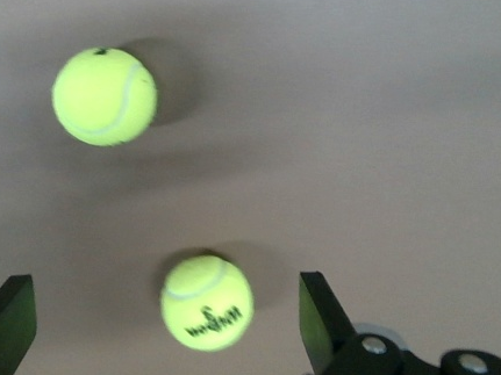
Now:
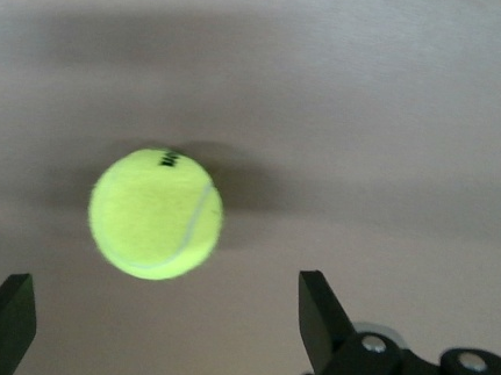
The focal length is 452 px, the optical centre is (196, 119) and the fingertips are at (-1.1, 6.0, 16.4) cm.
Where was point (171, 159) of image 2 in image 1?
[103, 50]
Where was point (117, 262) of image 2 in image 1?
[82, 136]
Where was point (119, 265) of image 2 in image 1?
[83, 138]
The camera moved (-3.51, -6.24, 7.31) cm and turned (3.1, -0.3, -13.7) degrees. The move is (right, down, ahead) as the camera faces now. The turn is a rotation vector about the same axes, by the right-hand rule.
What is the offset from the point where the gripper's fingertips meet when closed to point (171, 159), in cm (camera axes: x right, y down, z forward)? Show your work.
In image 1: (103, 50)
Lens distortion: small
Without the rotation = (103, 50) rotated by (-3.1, 0.3, 13.7) degrees = (122, 55)
Disparity in y = 55 - 159 = -104 px
Pixels from centre = 55 - 119 = -64 px
Depth = (focal length * move down - pixels from centre * move ahead) / disparity = (452 * (-6.24) - (-64) * 7.31) / (-104) = (-2820.48 - (-467.84)) / (-104) = -2352.64 / (-104) = 22.6 cm
Right of the camera = (x - centre x) * depth / focal length = (171 - 196) * 22.6 / 452 = -1.2 cm
Down from the camera = (y - centre y) * depth / focal length = (159 - 119) * 22.6 / 452 = 2.0 cm
From the fingertips = (right, down, depth) - fingertips = (-1.2, 2.0, 22.6) - (-1.1, 6.0, 16.4) = (-0.1, -4.0, 6.2) cm
Between the fingers? no
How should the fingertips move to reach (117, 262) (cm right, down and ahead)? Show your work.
In image 1: (82, 136)
Lens distortion: small
Without the rotation = (82, 136) rotated by (-3.1, 0.3, 13.7) degrees = (81, 133)
Disparity in y = 133 - 262 = -129 px
Pixels from centre = 133 - 119 = 14 px
Depth = (focal length * move down - pixels from centre * move ahead) / disparity = (452 * (-6.24) - 14 * 7.31) / (-129) = (-2820.48 - 102.34) / (-129) = -2922.82 / (-129) = 22.7 cm
Right of the camera: about -4.0 cm
Down from the camera: about 7.3 cm
From the fingertips = (right, down, depth) - fingertips = (-4.0, 7.3, 22.7) - (-1.1, 6.0, 16.4) = (-2.9, 1.3, 6.3) cm
Between the fingers? no
